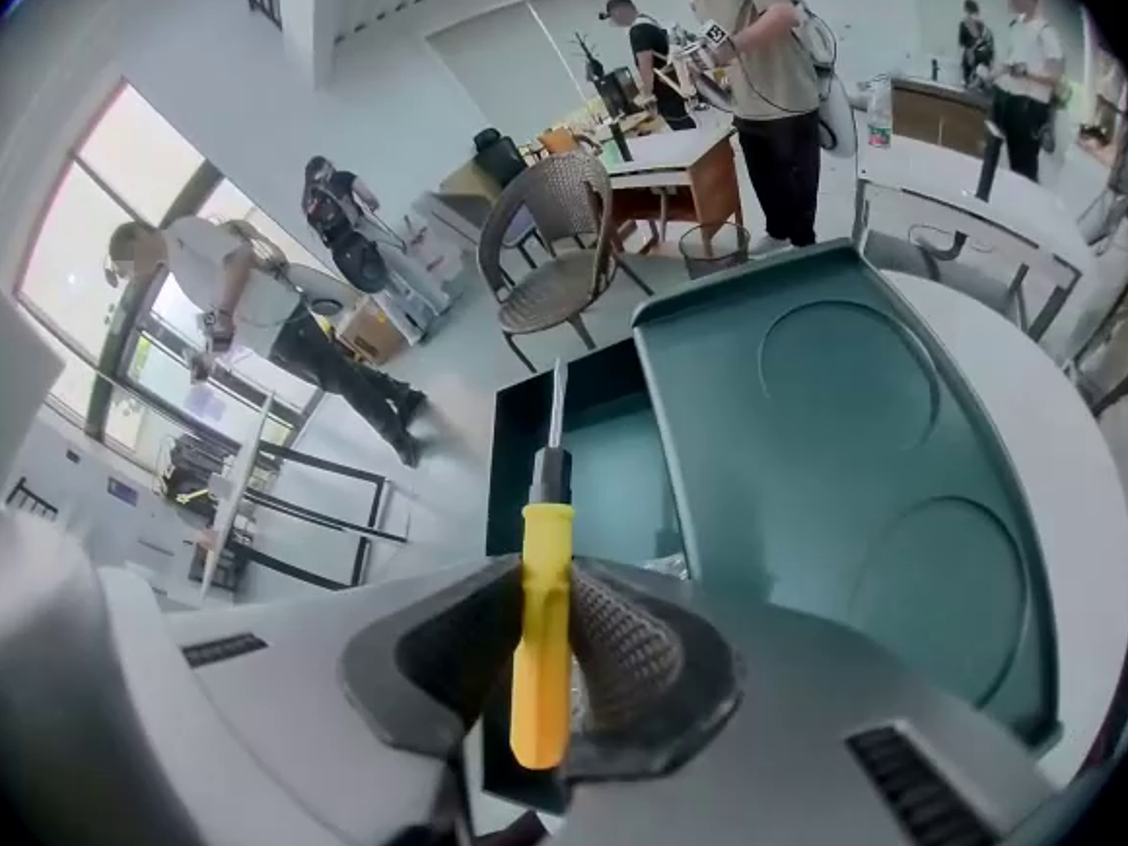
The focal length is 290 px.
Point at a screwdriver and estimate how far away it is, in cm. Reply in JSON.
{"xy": [541, 660], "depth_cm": 9.2}
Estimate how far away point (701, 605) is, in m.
0.062
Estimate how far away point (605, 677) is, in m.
0.076
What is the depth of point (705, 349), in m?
0.145
